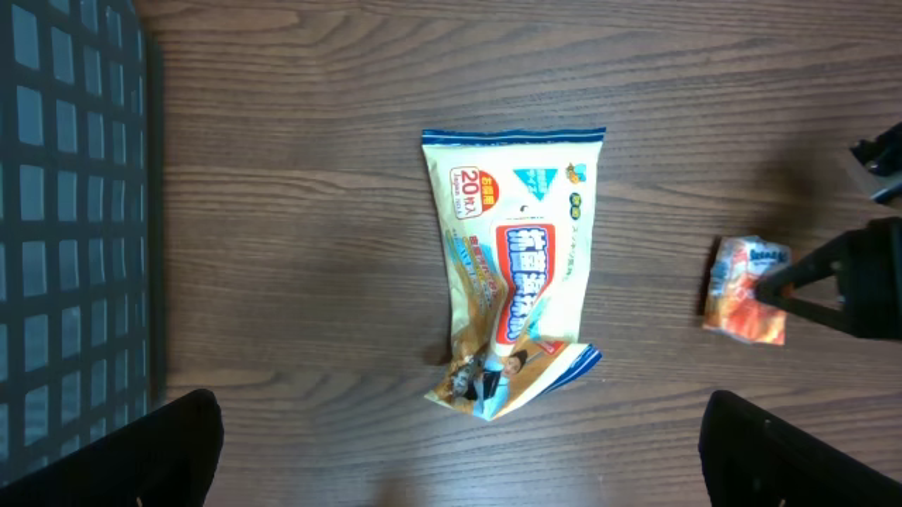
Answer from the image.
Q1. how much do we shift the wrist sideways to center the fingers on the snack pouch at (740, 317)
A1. Right by 0.220 metres.

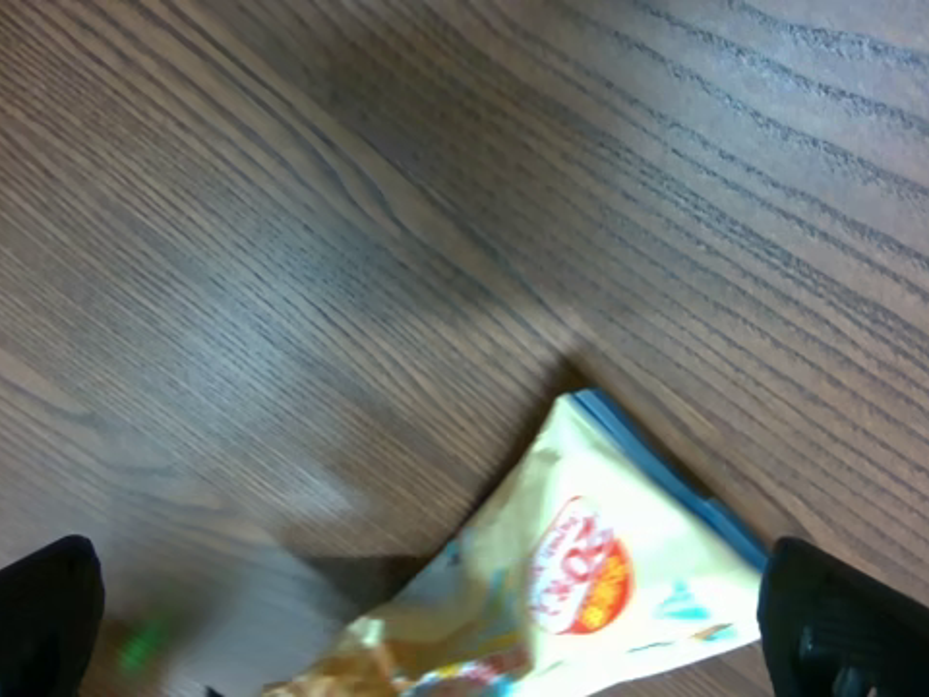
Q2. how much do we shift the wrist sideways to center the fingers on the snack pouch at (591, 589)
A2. Right by 0.061 metres.

